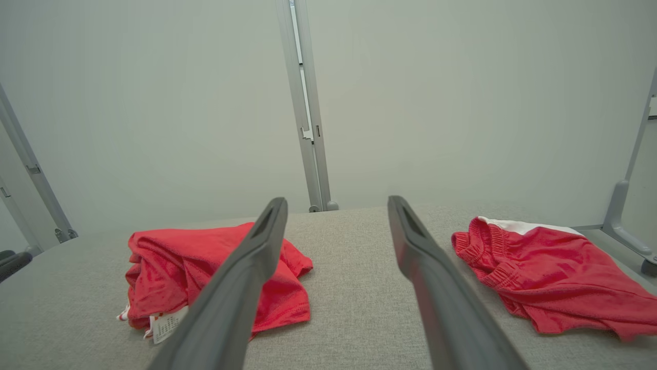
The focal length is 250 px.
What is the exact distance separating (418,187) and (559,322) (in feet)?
2.007

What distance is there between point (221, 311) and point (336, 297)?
25.8 cm

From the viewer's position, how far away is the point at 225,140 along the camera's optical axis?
801 millimetres

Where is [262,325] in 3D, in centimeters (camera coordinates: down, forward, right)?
(14.6, 26.0, -6.6)

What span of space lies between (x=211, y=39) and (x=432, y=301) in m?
0.854

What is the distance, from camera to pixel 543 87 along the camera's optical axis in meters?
0.685

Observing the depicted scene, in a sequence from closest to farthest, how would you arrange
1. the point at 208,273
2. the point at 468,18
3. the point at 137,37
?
the point at 208,273
the point at 468,18
the point at 137,37

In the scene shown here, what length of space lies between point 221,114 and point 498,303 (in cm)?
79.7

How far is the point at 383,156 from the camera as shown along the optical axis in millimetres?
793

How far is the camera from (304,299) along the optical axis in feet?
0.898

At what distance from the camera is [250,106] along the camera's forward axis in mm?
761

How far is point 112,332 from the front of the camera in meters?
0.282

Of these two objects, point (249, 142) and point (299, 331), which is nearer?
point (299, 331)

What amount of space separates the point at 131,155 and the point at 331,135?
68.2 cm

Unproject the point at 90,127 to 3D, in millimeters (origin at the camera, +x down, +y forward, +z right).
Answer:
(-192, 812, -787)

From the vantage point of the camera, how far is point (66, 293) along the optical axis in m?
0.358

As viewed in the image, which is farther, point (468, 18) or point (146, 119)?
point (146, 119)

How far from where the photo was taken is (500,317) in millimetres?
248

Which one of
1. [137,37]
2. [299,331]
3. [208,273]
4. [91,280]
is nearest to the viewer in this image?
[208,273]

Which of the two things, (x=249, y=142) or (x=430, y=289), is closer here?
(x=430, y=289)

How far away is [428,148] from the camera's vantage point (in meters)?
0.773

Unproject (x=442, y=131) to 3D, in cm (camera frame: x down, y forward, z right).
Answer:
(-16.0, 75.2, 34.7)

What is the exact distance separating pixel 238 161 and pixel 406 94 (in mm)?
559
